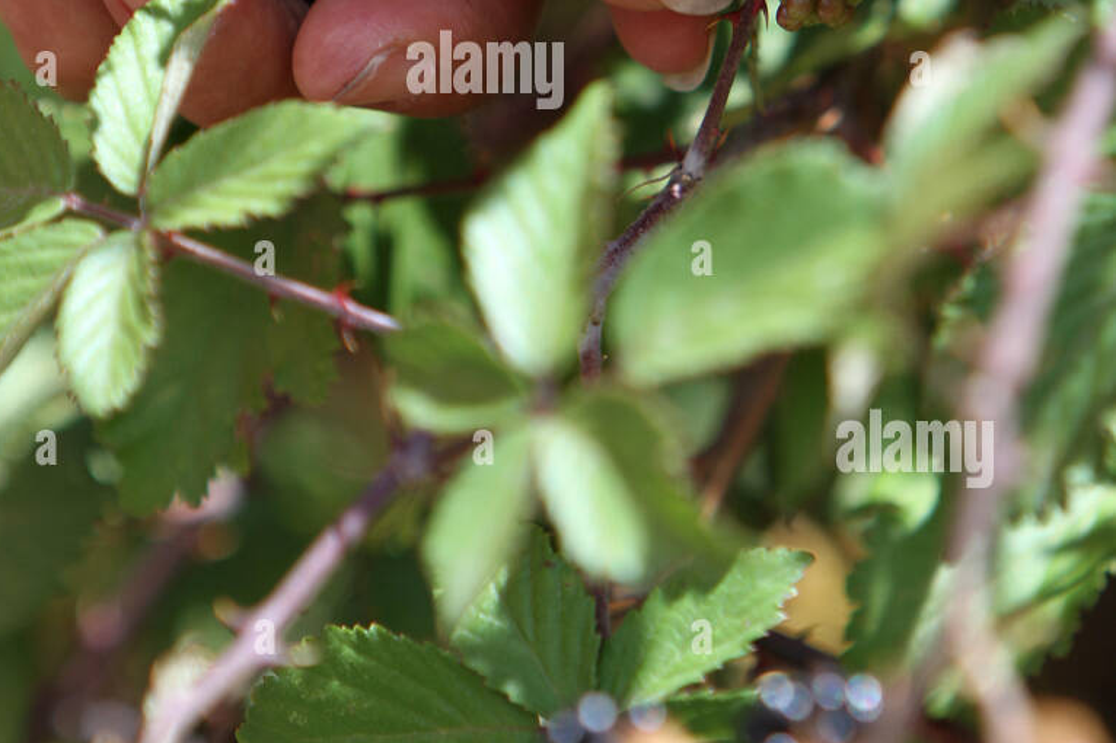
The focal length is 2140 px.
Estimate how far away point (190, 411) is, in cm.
32.4
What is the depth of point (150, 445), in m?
0.324
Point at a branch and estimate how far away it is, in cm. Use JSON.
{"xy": [182, 718], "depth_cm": 31.3}
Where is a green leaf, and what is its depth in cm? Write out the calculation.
Location: (385, 734)
Endpoints: (239, 734), (539, 742)
Size in the image = sqrt((539 - 239)^2 + (742 - 734)^2) = 300 px
Actual size ≈ 3.8 cm
Distance from the camera = focal length * actual size / size in the image = 2140 * 3.8 / 300 = 27.1 cm
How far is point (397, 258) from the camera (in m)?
0.352
